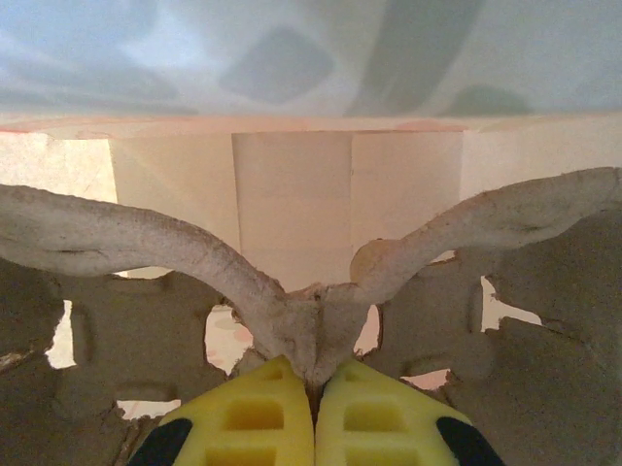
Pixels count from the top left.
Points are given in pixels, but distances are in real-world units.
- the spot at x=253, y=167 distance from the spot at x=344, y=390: 6.8 inches
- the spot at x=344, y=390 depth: 2.9 inches
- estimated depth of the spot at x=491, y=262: 4.6 inches
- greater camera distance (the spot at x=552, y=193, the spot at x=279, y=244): The spot at x=279, y=244
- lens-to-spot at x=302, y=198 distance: 9.1 inches
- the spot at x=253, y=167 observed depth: 8.9 inches
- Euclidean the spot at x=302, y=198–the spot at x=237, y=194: 1.5 inches
